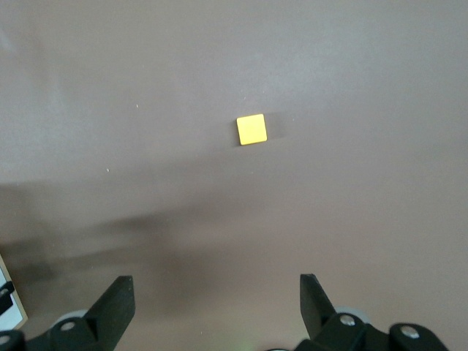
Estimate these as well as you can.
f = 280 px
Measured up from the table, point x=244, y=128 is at 4.0 cm.
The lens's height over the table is 57.7 cm.
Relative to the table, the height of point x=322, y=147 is 0.0 cm.
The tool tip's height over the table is 43.1 cm.
